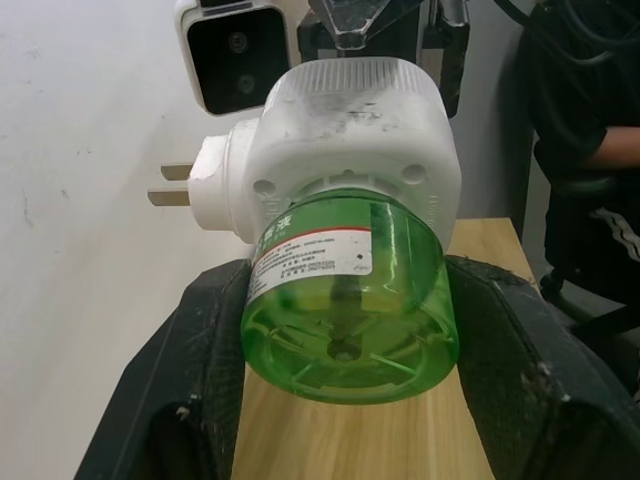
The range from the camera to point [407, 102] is 4 inches.
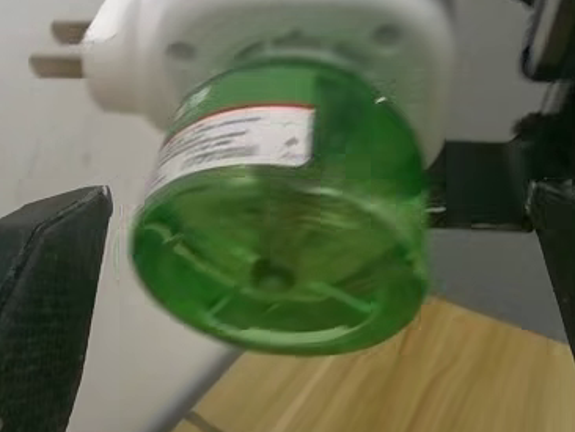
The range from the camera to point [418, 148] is 4 inches.
